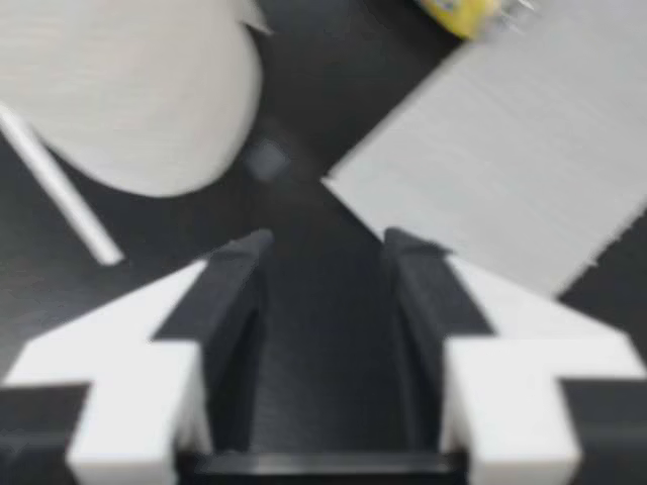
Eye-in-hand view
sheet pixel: (516, 172)
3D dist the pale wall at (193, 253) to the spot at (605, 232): Pale wall not found
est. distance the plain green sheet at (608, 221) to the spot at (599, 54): Not in frame
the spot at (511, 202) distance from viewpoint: 35.5 cm
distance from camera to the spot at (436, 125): 37.3 cm
